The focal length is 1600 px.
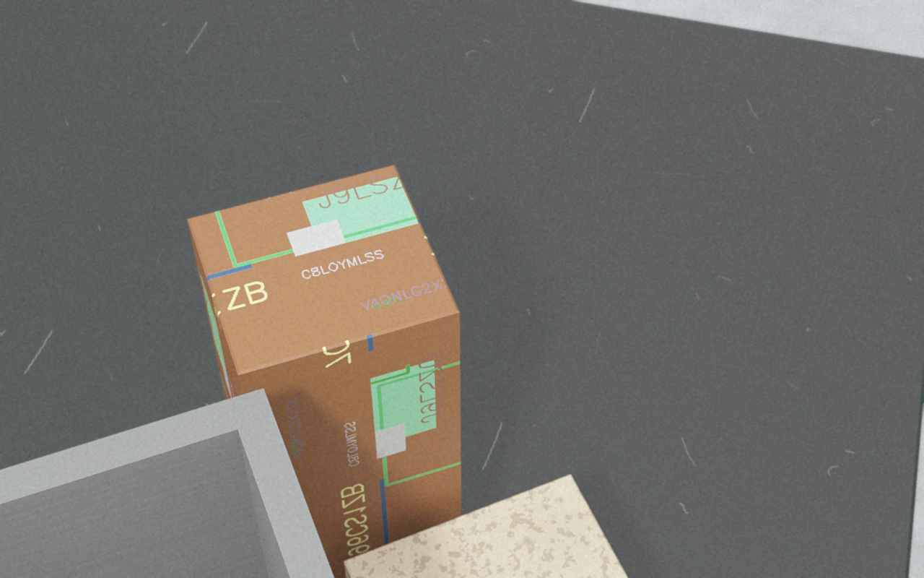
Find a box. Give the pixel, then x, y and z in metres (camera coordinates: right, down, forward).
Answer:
[343, 351], at (-0.037, 0.019, 0.500)

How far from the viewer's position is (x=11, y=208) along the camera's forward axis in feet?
2.615

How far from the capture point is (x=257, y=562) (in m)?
0.513

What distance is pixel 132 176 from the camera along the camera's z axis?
2.657 feet

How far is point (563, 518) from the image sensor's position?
23.31 inches

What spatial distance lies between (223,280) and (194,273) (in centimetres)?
26.4

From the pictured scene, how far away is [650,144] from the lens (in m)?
0.822

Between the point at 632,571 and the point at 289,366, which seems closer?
the point at 289,366

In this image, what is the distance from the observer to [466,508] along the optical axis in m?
0.691

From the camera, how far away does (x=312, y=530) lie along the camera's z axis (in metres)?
0.433

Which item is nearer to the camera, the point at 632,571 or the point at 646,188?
the point at 632,571

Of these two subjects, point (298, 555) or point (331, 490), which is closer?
point (298, 555)

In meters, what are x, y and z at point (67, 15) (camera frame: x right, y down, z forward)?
(-0.217, -0.151, 0.883)

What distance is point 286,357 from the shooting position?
1.621 ft

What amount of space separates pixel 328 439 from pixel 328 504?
4.1cm

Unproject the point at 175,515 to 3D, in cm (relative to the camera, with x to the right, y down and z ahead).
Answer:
(-8.5, 6.7, 47.5)

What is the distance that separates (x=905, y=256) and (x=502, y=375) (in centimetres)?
20.8

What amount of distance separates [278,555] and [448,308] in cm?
10.3
